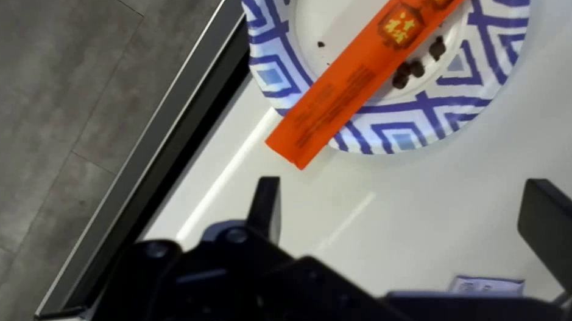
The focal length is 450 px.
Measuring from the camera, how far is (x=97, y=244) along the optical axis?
0.43 meters

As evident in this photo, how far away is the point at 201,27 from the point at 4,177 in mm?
750

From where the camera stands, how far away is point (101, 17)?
113.1 centimetres

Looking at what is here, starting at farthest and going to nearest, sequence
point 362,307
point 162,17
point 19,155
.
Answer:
1. point 19,155
2. point 162,17
3. point 362,307

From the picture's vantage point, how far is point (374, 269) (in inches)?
14.10

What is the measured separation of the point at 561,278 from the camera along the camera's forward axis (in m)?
0.13

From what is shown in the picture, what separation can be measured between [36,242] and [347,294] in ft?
5.30

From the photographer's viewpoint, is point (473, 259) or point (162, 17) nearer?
point (473, 259)

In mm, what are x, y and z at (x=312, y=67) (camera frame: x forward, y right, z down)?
(274, 17, -58)

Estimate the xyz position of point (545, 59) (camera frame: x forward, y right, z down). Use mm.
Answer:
(270, 163, -64)

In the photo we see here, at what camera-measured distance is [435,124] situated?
0.26 metres

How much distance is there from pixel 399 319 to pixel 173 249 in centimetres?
5.8

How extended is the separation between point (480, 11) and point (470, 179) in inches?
4.86

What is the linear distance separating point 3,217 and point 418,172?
1475 millimetres

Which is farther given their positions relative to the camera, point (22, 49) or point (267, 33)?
point (22, 49)

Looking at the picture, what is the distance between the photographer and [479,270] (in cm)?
35.4

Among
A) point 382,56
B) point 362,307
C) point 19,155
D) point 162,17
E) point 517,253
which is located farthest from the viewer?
point 19,155

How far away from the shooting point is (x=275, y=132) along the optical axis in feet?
0.84

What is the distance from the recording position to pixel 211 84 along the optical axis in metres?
0.34

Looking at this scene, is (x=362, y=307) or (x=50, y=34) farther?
(x=50, y=34)

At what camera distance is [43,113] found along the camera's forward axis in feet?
4.13

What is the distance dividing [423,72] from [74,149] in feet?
4.07

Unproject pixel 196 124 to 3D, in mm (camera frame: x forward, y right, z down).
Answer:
(353, -69, -28)
